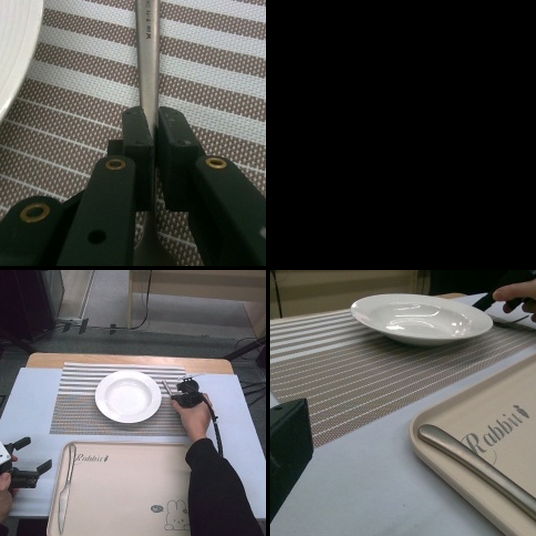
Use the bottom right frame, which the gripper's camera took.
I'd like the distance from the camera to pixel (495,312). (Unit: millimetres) 528 millimetres
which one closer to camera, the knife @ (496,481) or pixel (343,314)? The knife @ (496,481)
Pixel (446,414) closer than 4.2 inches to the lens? No
